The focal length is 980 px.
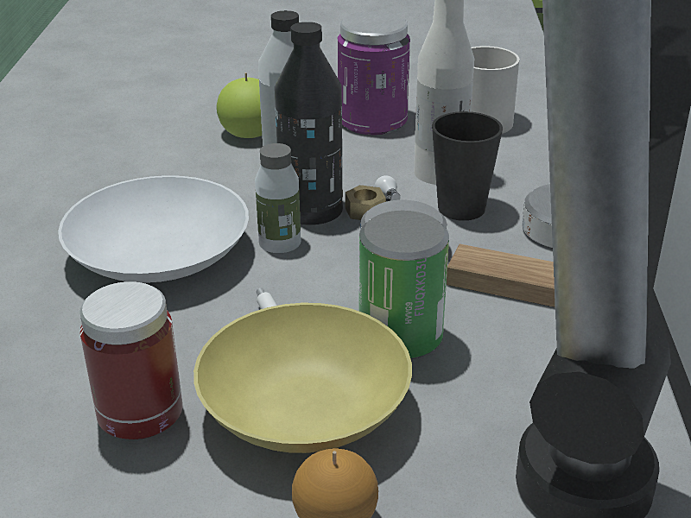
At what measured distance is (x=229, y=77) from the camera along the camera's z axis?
1.352 m

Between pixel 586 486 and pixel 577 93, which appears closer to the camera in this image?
pixel 577 93

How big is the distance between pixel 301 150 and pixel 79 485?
40.6 centimetres

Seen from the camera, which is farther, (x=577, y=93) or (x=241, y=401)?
(x=241, y=401)

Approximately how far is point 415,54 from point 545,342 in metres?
0.674

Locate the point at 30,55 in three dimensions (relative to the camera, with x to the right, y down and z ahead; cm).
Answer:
(-45.8, -29.6, 142.2)

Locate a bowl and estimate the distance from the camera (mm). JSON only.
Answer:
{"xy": [302, 376], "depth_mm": 815}

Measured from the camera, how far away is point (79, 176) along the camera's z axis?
1116 millimetres

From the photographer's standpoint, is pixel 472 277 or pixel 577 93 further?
pixel 472 277

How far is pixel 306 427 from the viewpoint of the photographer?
30.07 inches

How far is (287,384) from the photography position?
80.7 centimetres

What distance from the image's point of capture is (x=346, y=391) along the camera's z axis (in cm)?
79.9

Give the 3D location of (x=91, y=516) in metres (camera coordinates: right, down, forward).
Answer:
(-0.180, 0.183, 0.695)

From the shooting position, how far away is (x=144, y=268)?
37.46 inches

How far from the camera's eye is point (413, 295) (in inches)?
31.36

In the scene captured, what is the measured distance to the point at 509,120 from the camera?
119.8 centimetres

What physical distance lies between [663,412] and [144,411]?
409 mm

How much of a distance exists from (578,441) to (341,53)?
2.137 feet
